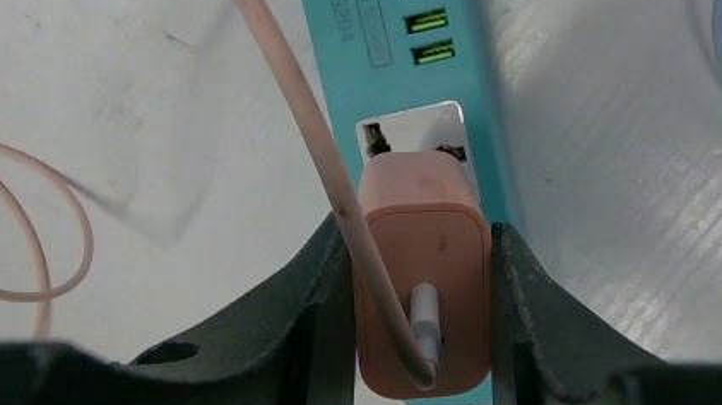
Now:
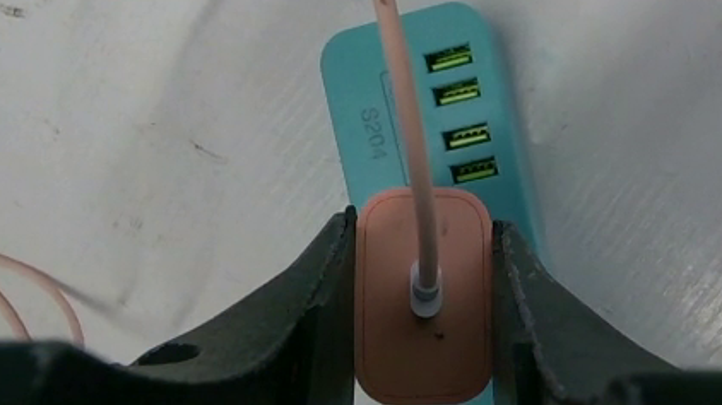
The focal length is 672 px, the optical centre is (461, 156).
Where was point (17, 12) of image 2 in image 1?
out of view
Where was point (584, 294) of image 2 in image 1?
[525, 165]
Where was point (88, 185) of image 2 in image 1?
[71, 75]
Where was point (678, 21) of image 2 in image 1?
out of view
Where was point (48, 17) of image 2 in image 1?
out of view
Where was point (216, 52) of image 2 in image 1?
out of view
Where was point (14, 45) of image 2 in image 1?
out of view
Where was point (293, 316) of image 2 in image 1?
on the gripper
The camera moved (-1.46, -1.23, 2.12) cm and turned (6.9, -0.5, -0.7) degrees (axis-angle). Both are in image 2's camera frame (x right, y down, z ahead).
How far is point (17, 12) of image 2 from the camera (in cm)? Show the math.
In image 1: out of view, so can't triangulate
Depth ≈ 23.8 cm
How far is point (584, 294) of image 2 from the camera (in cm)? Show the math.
In image 1: (525, 165)
Lens distortion: small
With the camera's turn undone = (525, 165) rotated by (-6.9, 0.5, 0.7) degrees = (531, 247)
Disparity in x = 531 − 584 = -53 px
Pixels from centre = 531 − 461 = 70 px
Depth = (focal length × move right − pixels from centre × move ahead) ÷ disparity = (672 × (-1.46) − 70 × 2.12) ÷ (-53) = (-981.12 − 148.4) ÷ (-53) = -1129.52 ÷ (-53) = 21.3 cm
